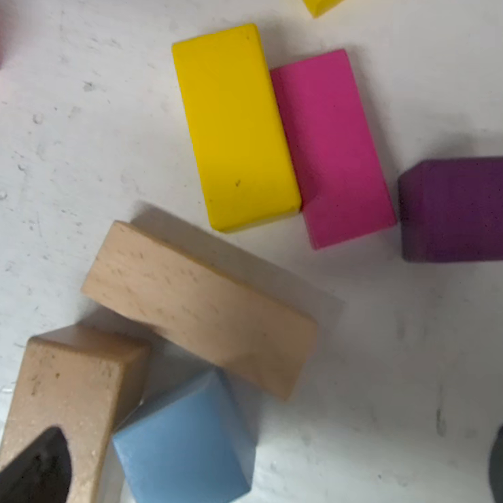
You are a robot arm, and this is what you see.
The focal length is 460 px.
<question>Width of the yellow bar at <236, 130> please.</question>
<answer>The span of the yellow bar at <236, 130> from edge to edge is 1.1 inches.</answer>
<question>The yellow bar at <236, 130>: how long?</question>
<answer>Taking its longest dimension, the yellow bar at <236, 130> measures about 2.3 inches.</answer>
